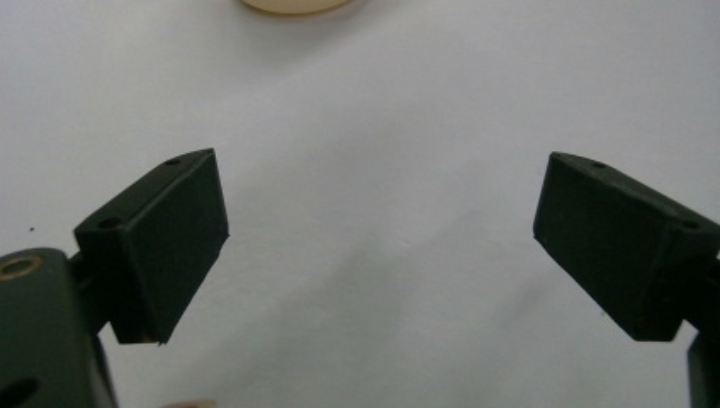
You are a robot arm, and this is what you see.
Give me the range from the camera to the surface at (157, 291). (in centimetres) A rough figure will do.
7 centimetres.
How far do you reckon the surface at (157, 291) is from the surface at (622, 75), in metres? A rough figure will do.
0.22 metres.
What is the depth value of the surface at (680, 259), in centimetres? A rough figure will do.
6 centimetres.
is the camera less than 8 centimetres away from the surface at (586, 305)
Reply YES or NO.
NO.
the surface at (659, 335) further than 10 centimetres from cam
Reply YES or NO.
NO.
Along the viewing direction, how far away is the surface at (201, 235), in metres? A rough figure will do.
0.08 metres.
